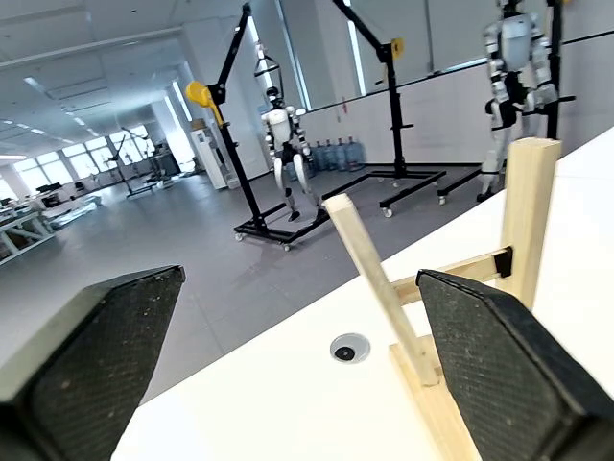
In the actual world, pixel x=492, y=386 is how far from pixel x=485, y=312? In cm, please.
Around 1.5 cm, point to point.
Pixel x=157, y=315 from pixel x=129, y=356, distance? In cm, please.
Roughly 1.5 cm.
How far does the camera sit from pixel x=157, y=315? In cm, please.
8.3 cm or so.
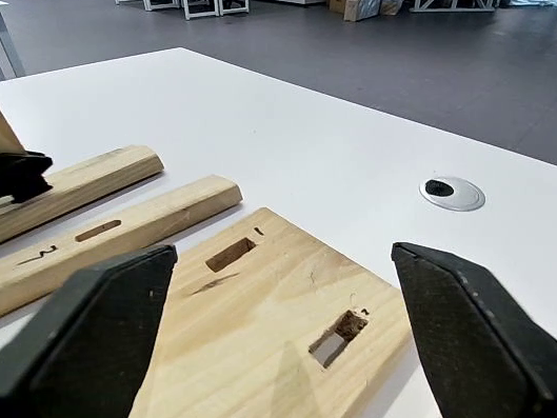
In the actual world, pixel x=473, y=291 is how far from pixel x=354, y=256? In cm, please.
Around 17.3 cm, point to point.
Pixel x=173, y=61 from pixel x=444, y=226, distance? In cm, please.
Roughly 62.1 cm.
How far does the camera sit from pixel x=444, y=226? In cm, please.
25.9 cm or so.
